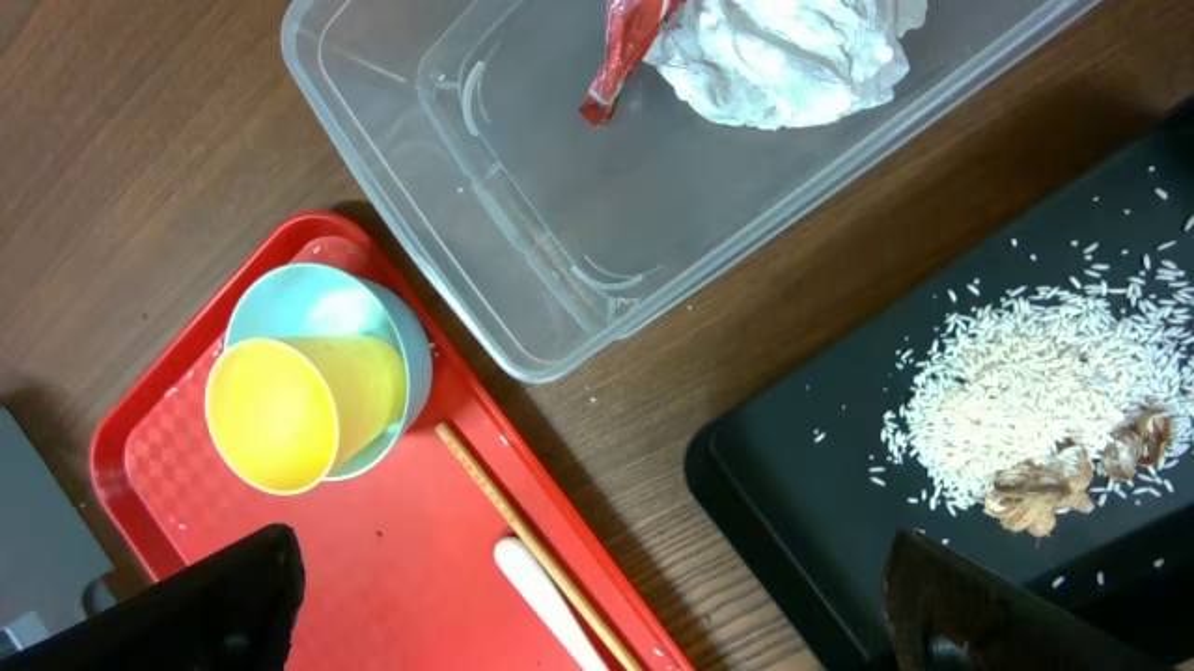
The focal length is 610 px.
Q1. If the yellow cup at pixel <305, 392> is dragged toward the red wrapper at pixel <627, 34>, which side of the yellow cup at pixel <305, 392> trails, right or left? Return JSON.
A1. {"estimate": "left"}

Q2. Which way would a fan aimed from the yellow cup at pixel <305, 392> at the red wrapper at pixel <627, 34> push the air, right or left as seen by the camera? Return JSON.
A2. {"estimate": "right"}

